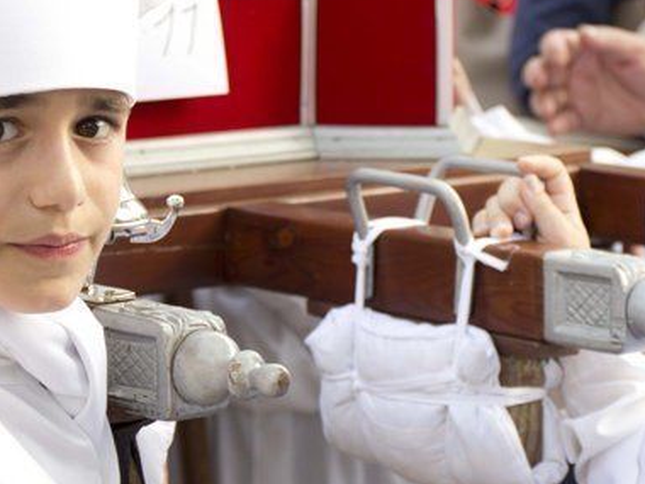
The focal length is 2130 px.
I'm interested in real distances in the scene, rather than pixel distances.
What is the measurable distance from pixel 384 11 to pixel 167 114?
1.07ft

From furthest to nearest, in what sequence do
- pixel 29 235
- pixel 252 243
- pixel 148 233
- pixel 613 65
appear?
pixel 613 65
pixel 252 243
pixel 148 233
pixel 29 235

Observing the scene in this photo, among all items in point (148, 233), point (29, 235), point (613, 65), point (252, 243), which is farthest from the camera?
point (613, 65)

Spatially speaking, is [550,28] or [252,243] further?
[550,28]

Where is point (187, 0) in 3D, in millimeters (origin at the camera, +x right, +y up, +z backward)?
(-161, 287, -2527)

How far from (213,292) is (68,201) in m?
0.94

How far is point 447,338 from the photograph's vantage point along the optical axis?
2095 millimetres

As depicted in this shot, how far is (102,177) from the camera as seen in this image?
66.2 inches

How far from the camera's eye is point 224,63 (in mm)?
2609

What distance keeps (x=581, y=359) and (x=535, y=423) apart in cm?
8

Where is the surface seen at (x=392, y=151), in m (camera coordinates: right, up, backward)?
(0.09, 0.12, -2.72)

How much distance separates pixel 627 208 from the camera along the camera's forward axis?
2648 millimetres

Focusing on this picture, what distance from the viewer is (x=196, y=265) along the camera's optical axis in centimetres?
241

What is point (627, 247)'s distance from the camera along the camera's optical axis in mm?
2719

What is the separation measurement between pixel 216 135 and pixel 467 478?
71 cm

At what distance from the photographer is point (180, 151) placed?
2590 millimetres

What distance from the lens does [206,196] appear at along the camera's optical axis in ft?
8.04

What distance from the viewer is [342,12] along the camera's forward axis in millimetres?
2710

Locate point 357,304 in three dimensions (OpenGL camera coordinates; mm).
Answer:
(36, -65, -2195)

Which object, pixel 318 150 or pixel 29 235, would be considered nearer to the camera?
pixel 29 235

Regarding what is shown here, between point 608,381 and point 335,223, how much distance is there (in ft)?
1.16

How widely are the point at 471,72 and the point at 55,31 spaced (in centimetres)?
293

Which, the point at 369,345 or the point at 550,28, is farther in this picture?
the point at 550,28
